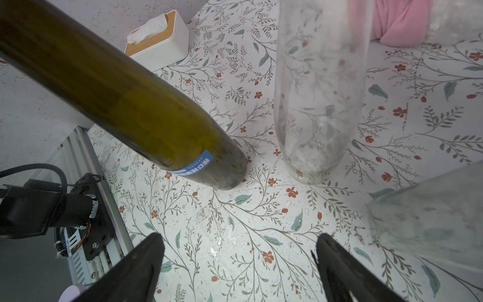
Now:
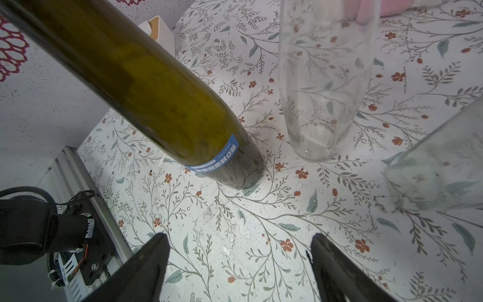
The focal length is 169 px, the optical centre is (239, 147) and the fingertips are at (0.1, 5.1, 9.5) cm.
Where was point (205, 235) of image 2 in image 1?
[196, 234]
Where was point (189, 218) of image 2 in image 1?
[183, 215]
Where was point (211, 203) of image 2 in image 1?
[205, 205]
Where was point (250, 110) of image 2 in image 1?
[252, 121]
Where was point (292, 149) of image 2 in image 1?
[286, 167]
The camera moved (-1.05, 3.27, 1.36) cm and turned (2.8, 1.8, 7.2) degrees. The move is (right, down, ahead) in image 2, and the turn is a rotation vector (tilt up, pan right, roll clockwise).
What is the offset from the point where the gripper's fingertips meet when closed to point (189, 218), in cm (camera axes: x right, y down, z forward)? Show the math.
Match in image 1: (183, 215)
Lens distortion: small
With the camera's turn undone = (183, 215) rotated by (-2.8, -1.8, -7.2) degrees = (186, 233)
Disparity in y = 233 - 218 = 15 px
Pixels from centre = 233 - 147 = 86 px
Depth = (focal length · move down - pixels from centre · move ahead) / disparity = (169 · 3.27 - 86 · 1.36) / 15 = (552.63 - 116.96) / 15 = 435.67 / 15 = 29.0 cm
Right of the camera ≈ -8.6 cm
Down from the camera ≈ 11.3 cm
Offset = (right, down, depth) - fingertips = (-8.6, 11.3, 29.0) - (0.1, 5.1, 9.5) = (-8.7, 6.2, 19.5) cm
Between the fingers? no
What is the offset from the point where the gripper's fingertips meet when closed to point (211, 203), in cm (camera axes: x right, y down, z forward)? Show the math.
Match in image 1: (205, 205)
Lens distortion: small
With the camera's turn undone = (205, 205) rotated by (-2.8, -1.8, -7.2) degrees = (207, 219)
Disparity in y = 219 - 203 = 16 px
Pixels from centre = 219 - 147 = 72 px
Depth = (focal length · move down - pixels from centre · move ahead) / disparity = (169 · 3.27 - 72 · 1.36) / 16 = (552.63 - 97.92) / 16 = 454.71 / 16 = 28.4 cm
Right of the camera ≈ -4.7 cm
Down from the camera ≈ 8.7 cm
Offset = (right, down, depth) - fingertips = (-4.7, 8.7, 28.4) - (0.1, 5.1, 9.5) = (-4.8, 3.6, 18.9) cm
Between the fingers? no
